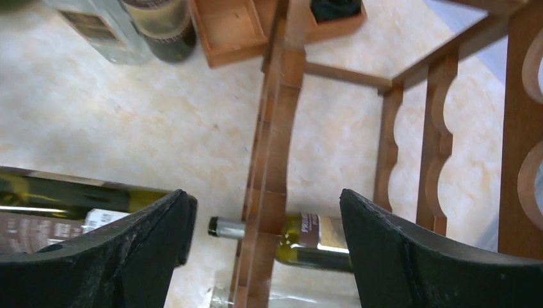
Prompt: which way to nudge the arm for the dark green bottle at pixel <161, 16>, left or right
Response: The dark green bottle at pixel <161, 16>? left.

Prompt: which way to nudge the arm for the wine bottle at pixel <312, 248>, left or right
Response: The wine bottle at pixel <312, 248>? right.

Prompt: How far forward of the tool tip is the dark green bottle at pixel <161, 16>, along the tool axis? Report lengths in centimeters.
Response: Around 23.8 centimeters forward.

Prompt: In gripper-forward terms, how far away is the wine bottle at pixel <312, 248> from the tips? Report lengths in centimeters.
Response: Approx. 5.9 centimeters.

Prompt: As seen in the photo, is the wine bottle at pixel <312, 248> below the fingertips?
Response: Yes.

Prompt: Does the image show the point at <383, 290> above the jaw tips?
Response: No.

